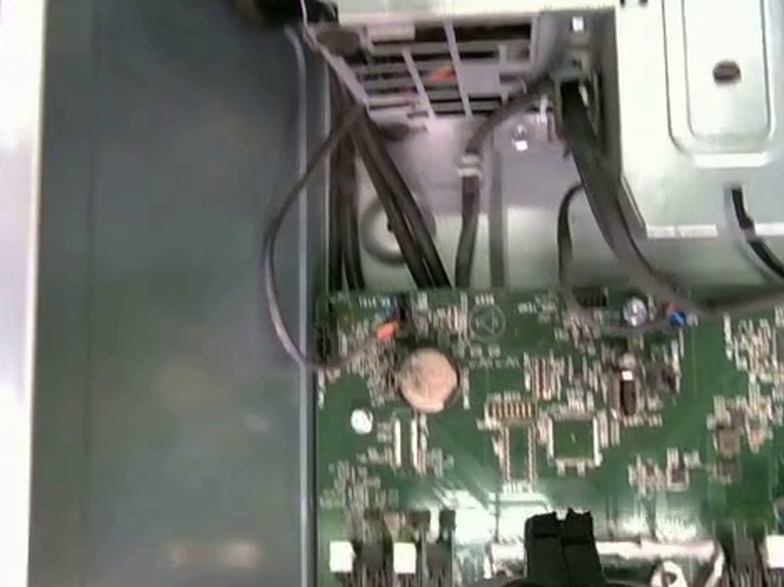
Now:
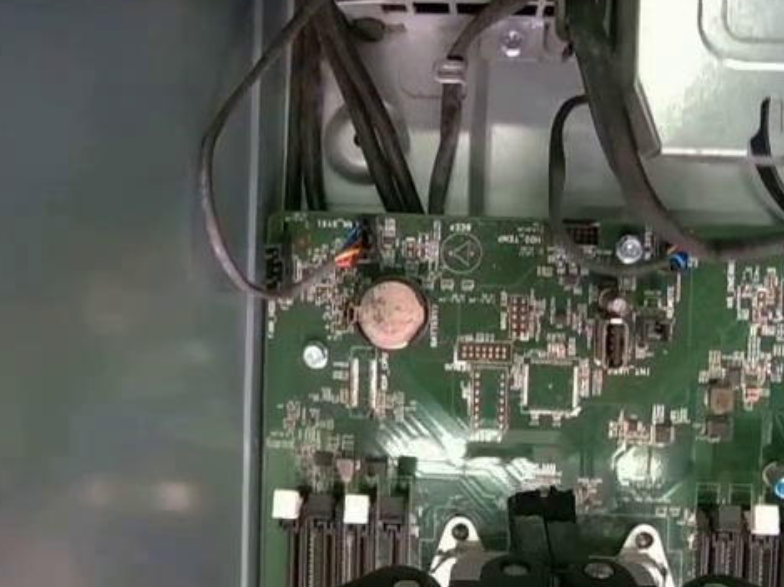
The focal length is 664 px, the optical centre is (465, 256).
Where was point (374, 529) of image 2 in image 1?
[421, 577]
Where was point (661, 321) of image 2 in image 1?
[668, 373]
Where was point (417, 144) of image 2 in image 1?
[443, 227]
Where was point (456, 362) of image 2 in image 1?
[487, 420]
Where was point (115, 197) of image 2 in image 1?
[205, 291]
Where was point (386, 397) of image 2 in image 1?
[425, 455]
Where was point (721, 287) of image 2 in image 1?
[720, 341]
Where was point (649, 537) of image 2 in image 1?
[673, 575]
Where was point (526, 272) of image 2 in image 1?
[545, 336]
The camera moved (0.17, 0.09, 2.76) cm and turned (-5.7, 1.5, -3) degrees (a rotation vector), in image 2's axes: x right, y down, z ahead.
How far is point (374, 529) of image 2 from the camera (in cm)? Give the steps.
Same point in image 1: (421, 577)
Lens distortion: small
With the camera's turn undone = (421, 577) rotated by (5.7, -1.5, 3) degrees = (391, 497)
Shift in y = 497 - 529 = -32 px
Pixels from centre = 497 - 256 = 241 px
Depth = (focal length * move down - pixels from centre * move ahead) / shift = (664 * 0.09 - 241 * 2.76) / (-32) = (59.76 - 665.16) / (-32) = -605.4 / (-32) = 18.9 cm
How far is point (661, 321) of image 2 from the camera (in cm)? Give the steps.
Same point in image 1: (668, 373)
Lens distortion: small
With the camera's turn undone = (668, 373) rotated by (5.7, -1.5, 3) degrees = (642, 315)
Shift in x = 642 - 661 = -19 px
Pixels from centre = 642 - 465 = 177 px
Depth = (focal length * move right - pixels from centre * move ahead) / shift = (664 * 0.17 - 177 * 2.76) / (-19) = (112.88 - 488.52) / (-19) = -375.64 / (-19) = 19.8 cm
